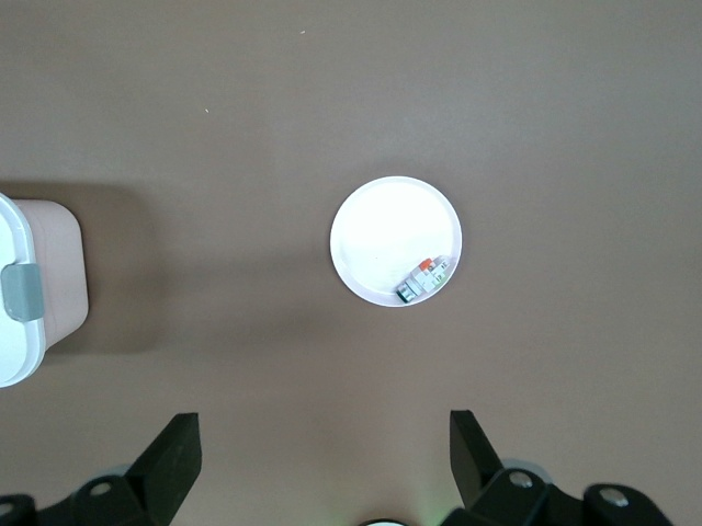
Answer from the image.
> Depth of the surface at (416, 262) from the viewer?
24.1 inches.
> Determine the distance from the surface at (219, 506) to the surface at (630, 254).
29.7 inches.
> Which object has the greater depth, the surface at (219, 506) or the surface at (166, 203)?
The surface at (219, 506).
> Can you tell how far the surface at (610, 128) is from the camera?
22.9 inches.
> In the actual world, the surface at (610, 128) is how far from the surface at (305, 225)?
17.5 inches.
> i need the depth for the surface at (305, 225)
24.0 inches.
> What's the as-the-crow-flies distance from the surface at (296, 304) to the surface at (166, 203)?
9.3 inches.
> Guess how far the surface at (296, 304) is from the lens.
24.9 inches.
